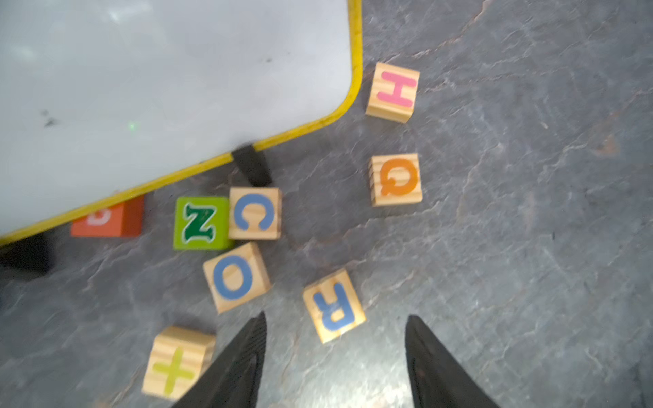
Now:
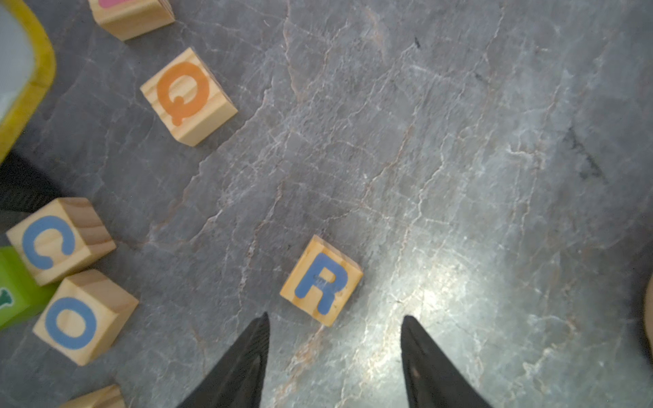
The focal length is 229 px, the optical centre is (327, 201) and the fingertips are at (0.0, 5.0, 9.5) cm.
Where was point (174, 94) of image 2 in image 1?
[391, 174]
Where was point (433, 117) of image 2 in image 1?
[542, 292]
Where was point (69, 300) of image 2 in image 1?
[242, 260]
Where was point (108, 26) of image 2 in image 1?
[370, 107]
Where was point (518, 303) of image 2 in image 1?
out of view
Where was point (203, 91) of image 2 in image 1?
[411, 186]
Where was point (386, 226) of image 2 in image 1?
[474, 349]
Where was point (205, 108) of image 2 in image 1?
[406, 196]
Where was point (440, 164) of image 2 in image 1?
[533, 329]
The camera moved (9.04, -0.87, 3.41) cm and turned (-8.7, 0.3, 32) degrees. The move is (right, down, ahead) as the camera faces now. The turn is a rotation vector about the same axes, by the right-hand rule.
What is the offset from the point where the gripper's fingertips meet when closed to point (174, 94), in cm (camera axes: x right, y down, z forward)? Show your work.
In image 1: (391, 174)
Lens distortion: small
With the camera's turn undone = (391, 174) rotated by (8.7, -0.3, -32) degrees = (358, 108)
Shift in x = 358 − 174 = 184 px
Pixels from centre = 358 − 327 = 31 px
Depth = (focal length × move right − pixels from centre × move ahead) ÷ shift = (229 × 9.04 − 31 × 3.41) ÷ 184 = (2070.16 − 105.71) ÷ 184 = 1964.45 ÷ 184 = 10.7 cm
Right of the camera ≈ -7.2 cm
Down from the camera ≈ -4.7 cm
Offset = (right, down, depth) − fingertips = (-7.2, -4.7, 10.7) − (0.0, 5.0, 9.5) = (-7.2, -9.7, 1.2) cm
If I closed now, would that point be between the fingertips? no
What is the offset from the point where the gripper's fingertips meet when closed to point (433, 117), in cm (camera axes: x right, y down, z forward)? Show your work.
In image 1: (542, 292)
Lens distortion: small
With the camera's turn undone = (542, 292) rotated by (8.7, -0.3, -32) degrees = (544, 132)
Shift in x = 544 − 433 = 111 px
Pixels from centre = 544 − 327 = 217 px
Depth = (focal length × move right − pixels from centre × move ahead) ÷ shift = (229 × 9.04 − 217 × 3.41) ÷ 111 = (2070.16 − 739.97) ÷ 111 = 1330.19 ÷ 111 = 12.0 cm
Right of the camera ≈ 5.5 cm
Down from the camera ≈ -4.1 cm
Offset = (right, down, depth) − fingertips = (5.5, -4.1, 12.0) − (0.0, 5.0, 9.5) = (5.5, -9.1, 2.5) cm
If I closed now, would that point be between the fingertips? no
